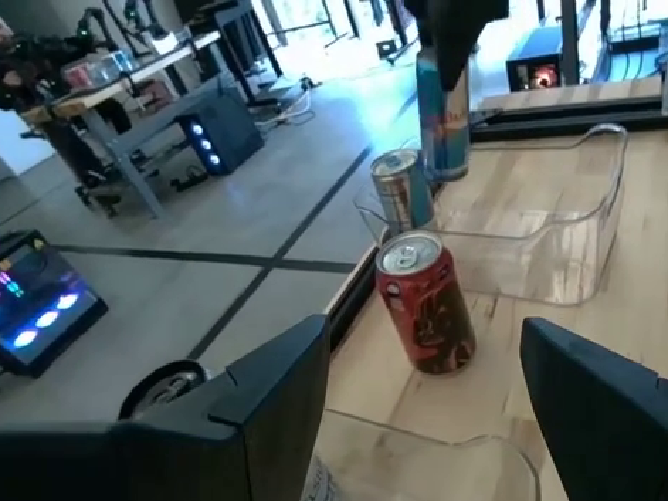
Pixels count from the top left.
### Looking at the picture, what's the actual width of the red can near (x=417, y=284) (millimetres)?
59 millimetres

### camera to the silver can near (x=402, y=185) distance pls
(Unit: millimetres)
457 millimetres

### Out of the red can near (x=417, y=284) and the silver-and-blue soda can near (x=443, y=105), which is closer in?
the red can

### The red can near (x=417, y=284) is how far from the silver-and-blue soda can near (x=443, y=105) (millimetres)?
200 millimetres

